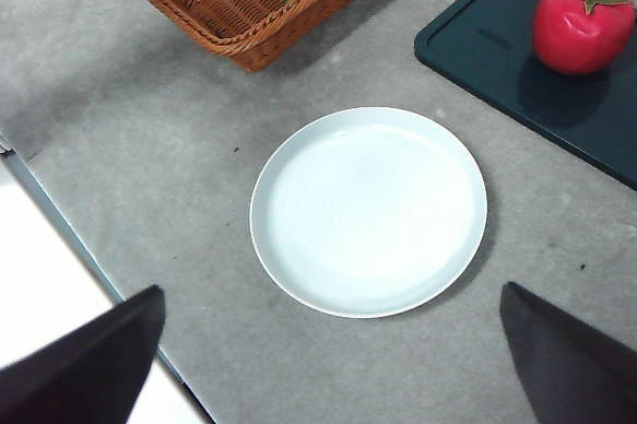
Q: If the black tray @ (611, 116) were slid straight up to the top edge of the photo, would it still be in the left half?
A: No.
Q: Suppose the planner mirrors the frame horizontally. Which side, left or right, holds the tomato @ (584, 13)?
A: Left.
